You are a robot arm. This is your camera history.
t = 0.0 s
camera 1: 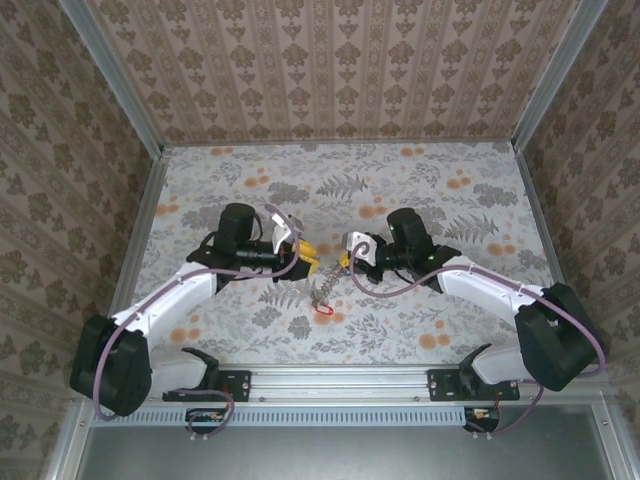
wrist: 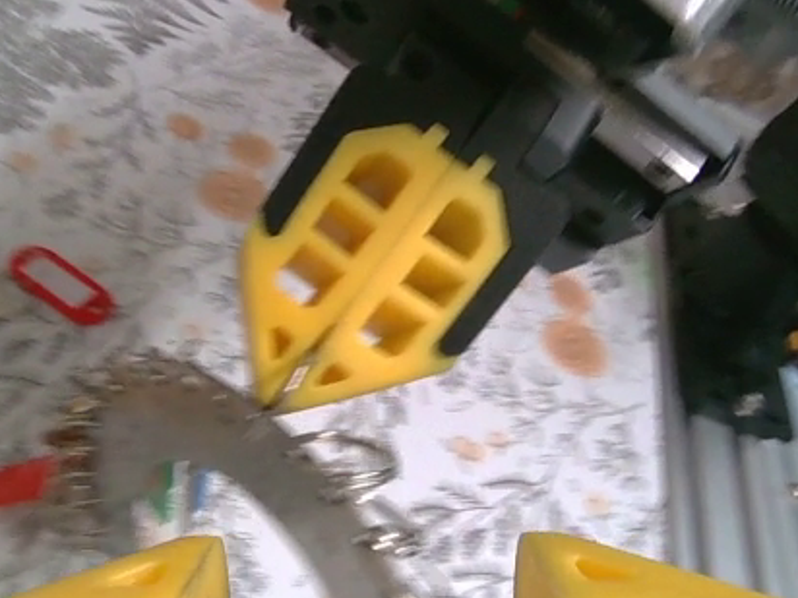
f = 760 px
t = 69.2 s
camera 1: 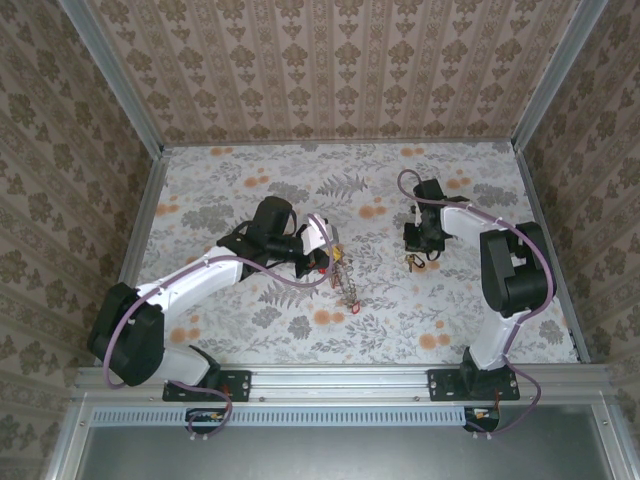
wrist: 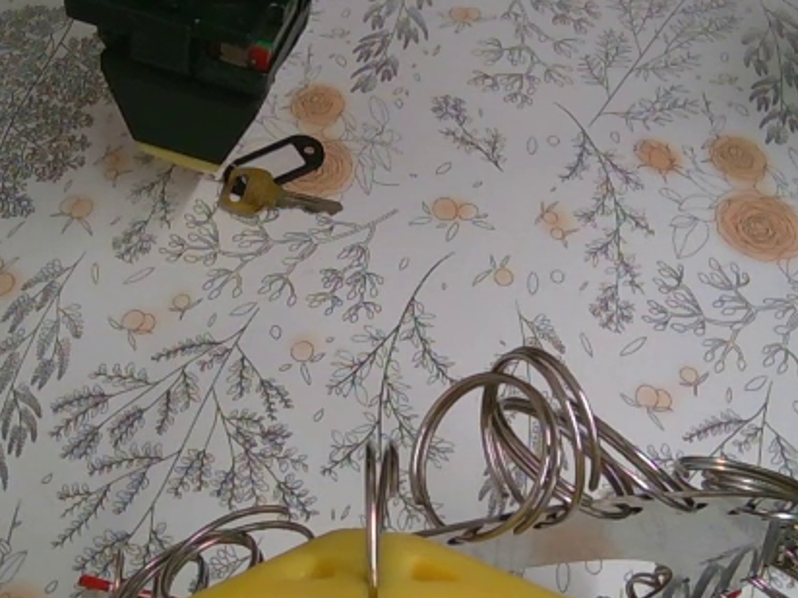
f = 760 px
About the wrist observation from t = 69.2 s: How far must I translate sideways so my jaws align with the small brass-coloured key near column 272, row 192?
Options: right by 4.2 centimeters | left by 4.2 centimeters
left by 4.2 centimeters
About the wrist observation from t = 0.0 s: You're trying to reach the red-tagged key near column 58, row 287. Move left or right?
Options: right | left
left
